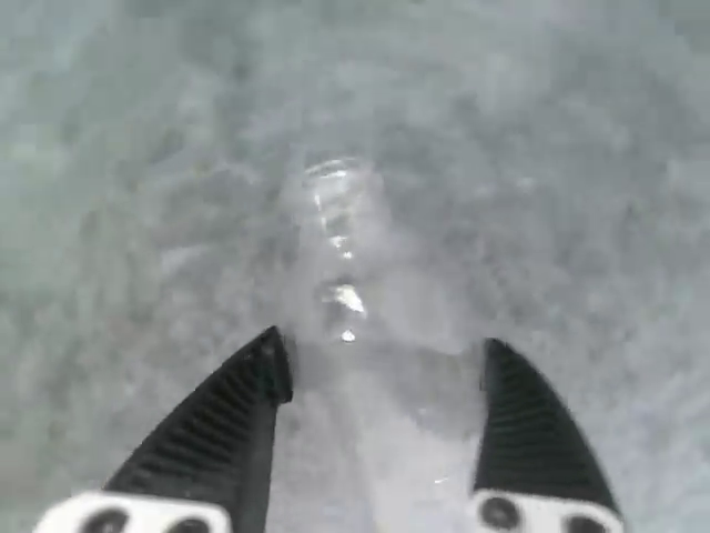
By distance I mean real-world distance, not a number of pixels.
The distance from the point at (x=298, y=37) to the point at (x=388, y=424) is 4 inches.
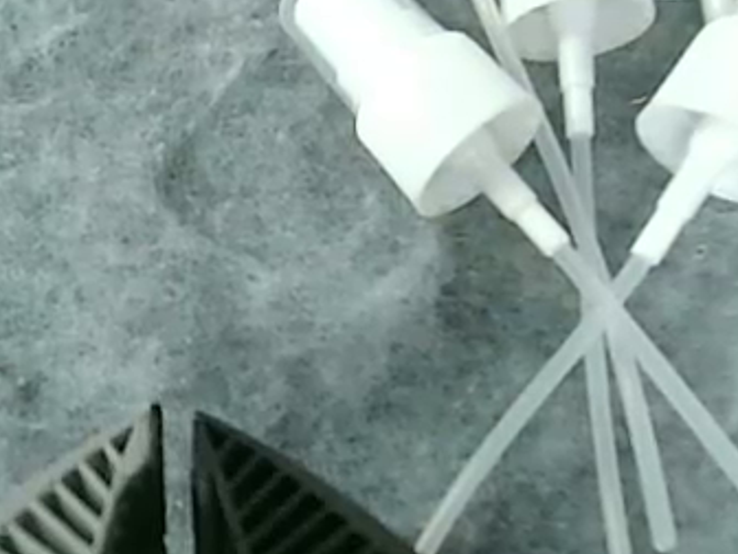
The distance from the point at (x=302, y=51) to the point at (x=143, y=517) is 3 inches.
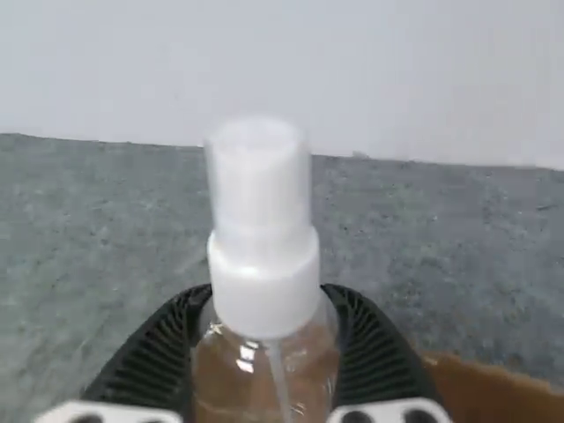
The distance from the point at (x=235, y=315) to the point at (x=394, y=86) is 11 inches.
